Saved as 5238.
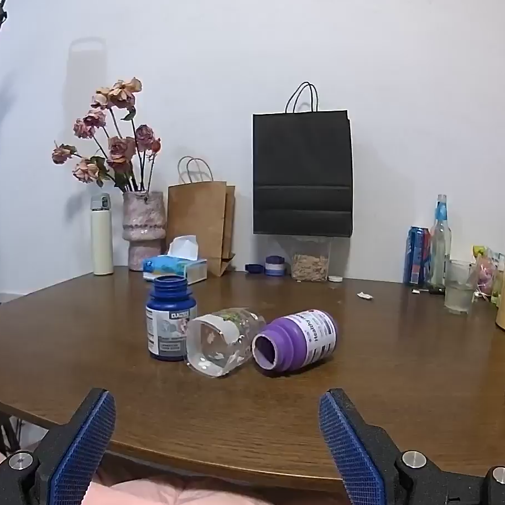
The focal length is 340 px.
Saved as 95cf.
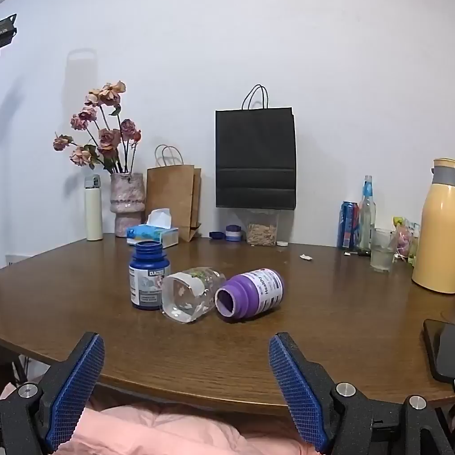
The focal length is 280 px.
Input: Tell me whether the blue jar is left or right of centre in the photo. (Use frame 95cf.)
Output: left
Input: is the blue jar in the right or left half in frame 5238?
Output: left
